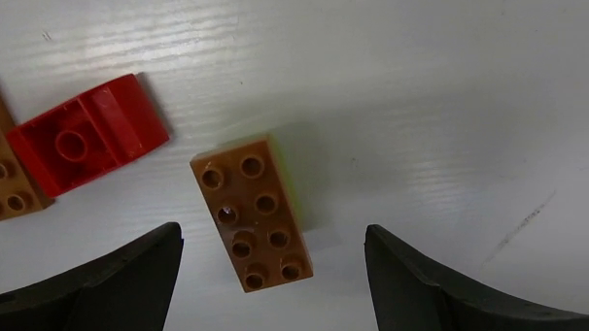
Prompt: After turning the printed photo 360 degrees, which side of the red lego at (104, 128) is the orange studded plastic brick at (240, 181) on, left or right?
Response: Right

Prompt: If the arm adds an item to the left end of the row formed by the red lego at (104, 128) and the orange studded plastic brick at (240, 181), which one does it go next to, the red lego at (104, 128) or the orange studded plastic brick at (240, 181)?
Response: The red lego

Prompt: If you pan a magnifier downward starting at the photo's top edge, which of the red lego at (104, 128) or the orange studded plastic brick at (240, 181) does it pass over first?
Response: The red lego

